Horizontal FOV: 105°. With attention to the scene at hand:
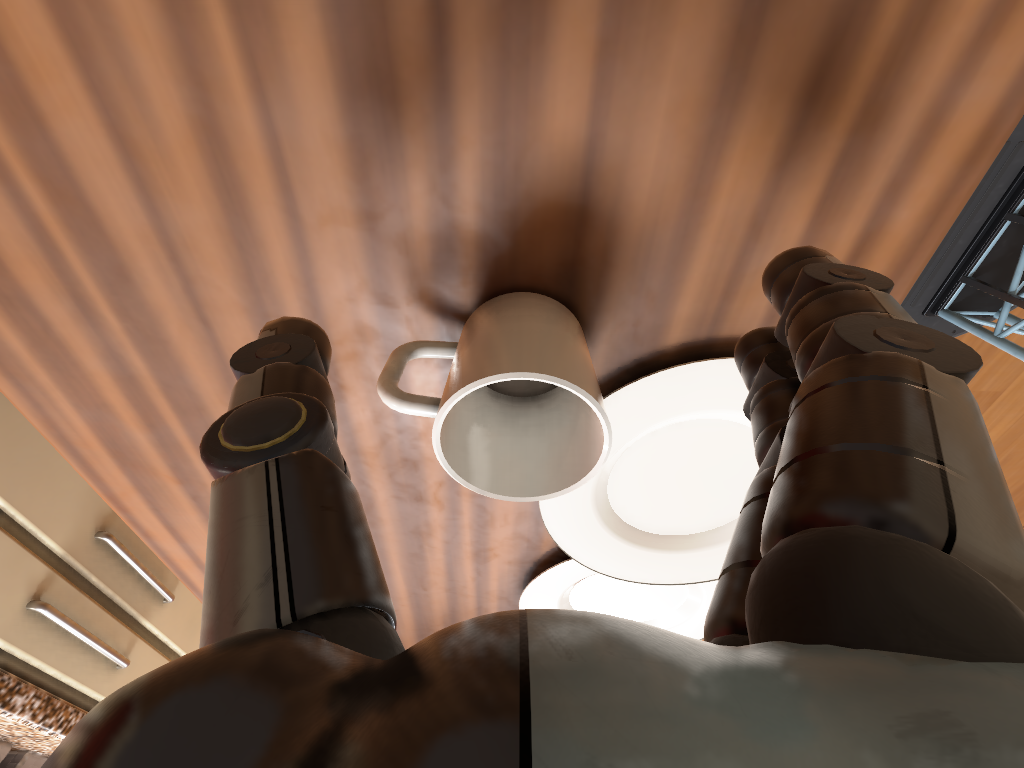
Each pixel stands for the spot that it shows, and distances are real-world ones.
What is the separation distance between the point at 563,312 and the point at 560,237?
0.043m

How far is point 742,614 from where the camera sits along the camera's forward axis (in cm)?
6.8

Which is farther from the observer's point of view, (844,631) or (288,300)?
(288,300)

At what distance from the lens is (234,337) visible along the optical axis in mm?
276

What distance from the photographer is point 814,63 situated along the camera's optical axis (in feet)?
0.596

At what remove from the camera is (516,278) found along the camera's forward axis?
0.806ft

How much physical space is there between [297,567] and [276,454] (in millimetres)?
32

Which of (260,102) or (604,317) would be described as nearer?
(260,102)

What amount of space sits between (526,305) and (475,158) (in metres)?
0.081

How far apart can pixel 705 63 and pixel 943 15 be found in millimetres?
99

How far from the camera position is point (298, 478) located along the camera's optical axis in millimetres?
84

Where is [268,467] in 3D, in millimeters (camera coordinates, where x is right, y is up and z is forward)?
(-53, -18, 86)

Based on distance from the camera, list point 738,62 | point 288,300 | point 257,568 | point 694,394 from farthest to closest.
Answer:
1. point 694,394
2. point 288,300
3. point 738,62
4. point 257,568

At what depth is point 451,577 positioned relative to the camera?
0.463m

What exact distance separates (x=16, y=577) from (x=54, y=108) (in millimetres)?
934

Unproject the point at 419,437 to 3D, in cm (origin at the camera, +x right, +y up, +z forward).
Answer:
(-7.7, -4.5, 32.9)

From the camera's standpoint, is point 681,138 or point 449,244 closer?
point 681,138

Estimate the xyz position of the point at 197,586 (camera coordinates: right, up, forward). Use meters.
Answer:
(-0.391, -0.251, 0.491)

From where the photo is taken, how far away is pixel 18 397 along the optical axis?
313 mm

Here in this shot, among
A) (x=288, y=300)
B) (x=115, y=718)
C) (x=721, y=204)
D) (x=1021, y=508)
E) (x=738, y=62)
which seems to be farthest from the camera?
(x=1021, y=508)

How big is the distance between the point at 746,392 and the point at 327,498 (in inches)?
11.09

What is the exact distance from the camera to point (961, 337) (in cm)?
123.9

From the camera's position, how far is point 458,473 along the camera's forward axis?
214 millimetres
